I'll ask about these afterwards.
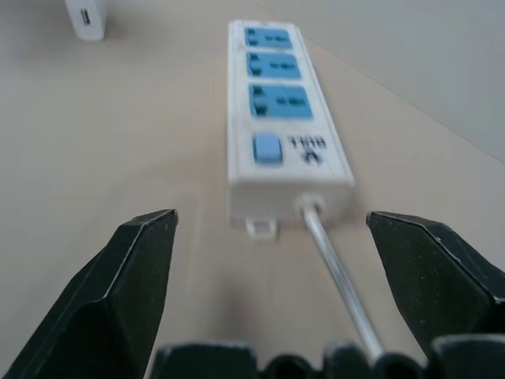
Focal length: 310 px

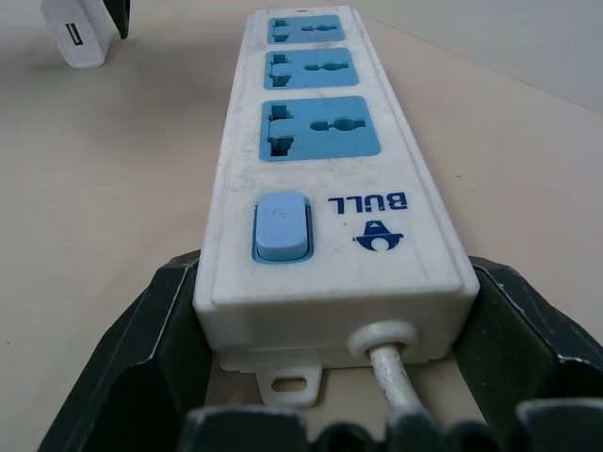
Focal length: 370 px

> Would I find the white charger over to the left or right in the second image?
left
